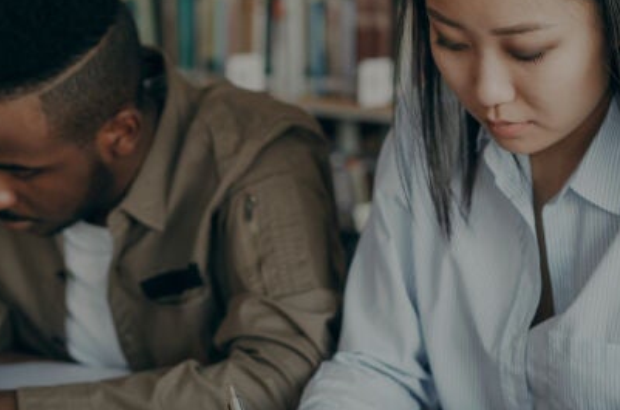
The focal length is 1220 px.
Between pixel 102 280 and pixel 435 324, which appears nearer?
pixel 435 324

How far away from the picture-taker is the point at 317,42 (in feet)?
10.3

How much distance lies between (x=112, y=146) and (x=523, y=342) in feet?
1.82

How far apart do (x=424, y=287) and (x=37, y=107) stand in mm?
479

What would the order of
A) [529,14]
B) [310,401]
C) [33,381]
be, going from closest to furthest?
1. [529,14]
2. [310,401]
3. [33,381]

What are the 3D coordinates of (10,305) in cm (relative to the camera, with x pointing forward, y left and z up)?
(167, 41, -14)

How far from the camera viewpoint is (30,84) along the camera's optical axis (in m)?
1.37

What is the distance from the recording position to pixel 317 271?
142 cm

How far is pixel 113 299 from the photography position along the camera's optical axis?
154 cm

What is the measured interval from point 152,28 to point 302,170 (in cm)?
207

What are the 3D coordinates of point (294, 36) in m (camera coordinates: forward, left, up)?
(3.13, 0.04, 0.43)

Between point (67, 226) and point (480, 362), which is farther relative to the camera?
point (67, 226)

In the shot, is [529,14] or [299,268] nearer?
[529,14]

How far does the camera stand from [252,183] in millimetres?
1445

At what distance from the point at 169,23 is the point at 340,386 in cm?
229

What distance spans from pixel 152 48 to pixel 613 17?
0.72m

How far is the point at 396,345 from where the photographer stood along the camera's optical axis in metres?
1.33

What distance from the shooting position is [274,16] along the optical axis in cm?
319

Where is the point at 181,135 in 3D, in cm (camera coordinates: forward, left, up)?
(154, 16, 9)

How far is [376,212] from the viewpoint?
136cm

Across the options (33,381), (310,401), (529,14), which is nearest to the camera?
(529,14)

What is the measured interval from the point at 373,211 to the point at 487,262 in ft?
0.48

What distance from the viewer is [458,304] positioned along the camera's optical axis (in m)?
1.31
